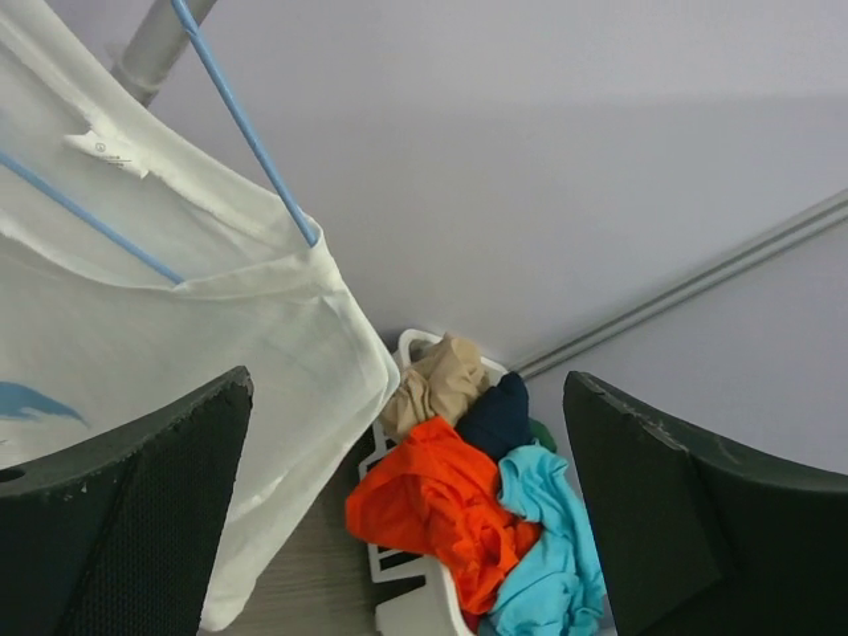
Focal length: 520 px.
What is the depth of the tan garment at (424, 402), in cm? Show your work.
Actual span ≈ 15.6 cm
Edge pixels: (391, 436), (478, 350)
Span in the image = √((478 − 391)² + (436 − 350)²) = 122 px
Distance = focal length × actual span / span in the image = 520 × 15.6 / 122 = 66.5 cm
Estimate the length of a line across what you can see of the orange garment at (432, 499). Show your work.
Actual span ≈ 20.9 cm
Edge pixels: (379, 463), (519, 559)
Span in the image = √((519 − 379)² + (559 − 463)²) = 170 px
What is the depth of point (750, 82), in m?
0.52
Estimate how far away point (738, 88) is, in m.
0.52
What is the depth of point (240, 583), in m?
0.34
